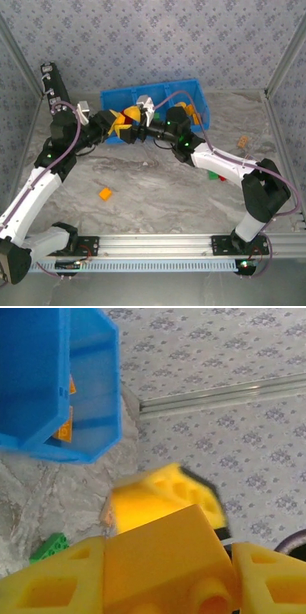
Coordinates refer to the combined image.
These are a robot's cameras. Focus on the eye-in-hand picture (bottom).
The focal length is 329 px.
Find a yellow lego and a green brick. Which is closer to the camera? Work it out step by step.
Yellow lego: pixel (162, 557), depth ≈ 7.7 cm
Green brick: pixel (47, 548), depth ≈ 48.3 cm
Compare the depths: 7.7 < 48.3
Closer to the camera: yellow lego
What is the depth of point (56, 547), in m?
0.494
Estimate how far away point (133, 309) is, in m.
0.623
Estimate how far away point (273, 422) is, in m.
0.846
